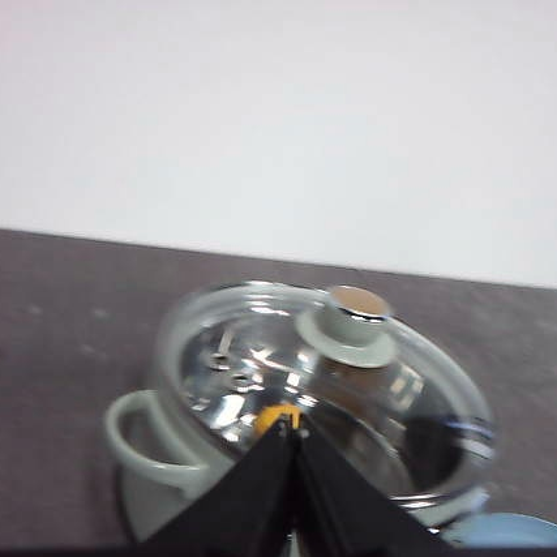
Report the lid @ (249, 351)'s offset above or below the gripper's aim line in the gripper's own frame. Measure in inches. 4.5 down
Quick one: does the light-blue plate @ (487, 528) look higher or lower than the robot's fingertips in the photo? lower
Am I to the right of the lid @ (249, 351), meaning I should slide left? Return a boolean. true
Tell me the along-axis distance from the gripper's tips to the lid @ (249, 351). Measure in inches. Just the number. 11.7
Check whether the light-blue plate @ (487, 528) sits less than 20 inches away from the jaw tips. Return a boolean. true
